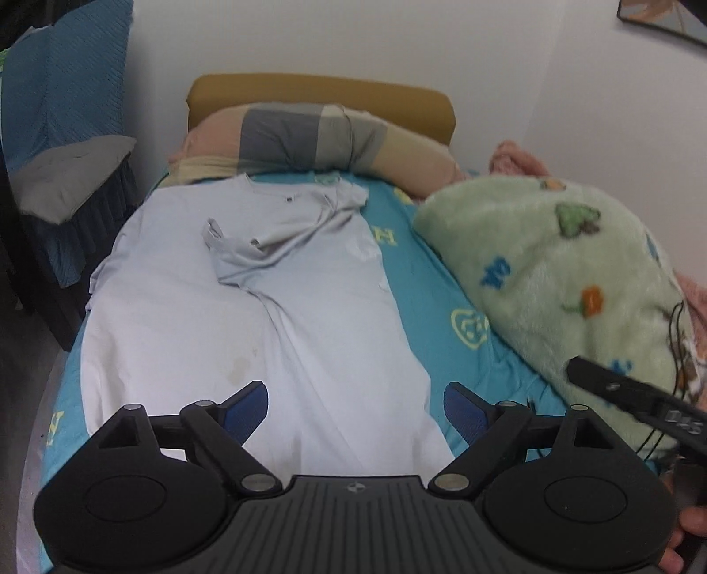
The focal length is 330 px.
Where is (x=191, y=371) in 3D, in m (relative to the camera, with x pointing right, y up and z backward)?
(-0.164, -0.062, -0.294)

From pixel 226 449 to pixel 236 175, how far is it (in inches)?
25.05

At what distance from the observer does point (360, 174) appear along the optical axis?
0.680 meters

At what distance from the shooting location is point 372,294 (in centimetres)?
40.4

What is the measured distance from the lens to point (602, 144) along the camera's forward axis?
0.691 meters

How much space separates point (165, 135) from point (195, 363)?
1.000m

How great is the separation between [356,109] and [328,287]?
0.695 meters

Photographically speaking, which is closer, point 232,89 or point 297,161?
point 297,161

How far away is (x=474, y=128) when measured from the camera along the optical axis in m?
1.025

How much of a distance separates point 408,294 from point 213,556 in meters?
0.423

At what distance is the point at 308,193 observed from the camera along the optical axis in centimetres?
55.1

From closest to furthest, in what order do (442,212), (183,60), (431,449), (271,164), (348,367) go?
(431,449) → (348,367) → (442,212) → (271,164) → (183,60)

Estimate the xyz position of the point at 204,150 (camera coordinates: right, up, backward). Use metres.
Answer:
(-0.305, 0.316, -0.552)

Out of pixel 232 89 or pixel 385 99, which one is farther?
pixel 385 99

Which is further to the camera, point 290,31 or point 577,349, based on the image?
point 290,31

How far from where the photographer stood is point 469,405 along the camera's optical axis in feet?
0.373

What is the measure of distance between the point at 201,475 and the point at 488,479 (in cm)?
6.3

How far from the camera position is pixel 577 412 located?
0.084m

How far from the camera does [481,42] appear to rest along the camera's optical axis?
2.563ft

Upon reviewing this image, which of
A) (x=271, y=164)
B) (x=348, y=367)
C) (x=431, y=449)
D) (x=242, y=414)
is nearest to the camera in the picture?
(x=242, y=414)

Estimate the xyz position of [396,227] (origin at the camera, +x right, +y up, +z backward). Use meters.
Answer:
(0.068, 0.143, -0.566)

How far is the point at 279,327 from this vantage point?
34.6cm

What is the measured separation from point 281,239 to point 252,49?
804 mm
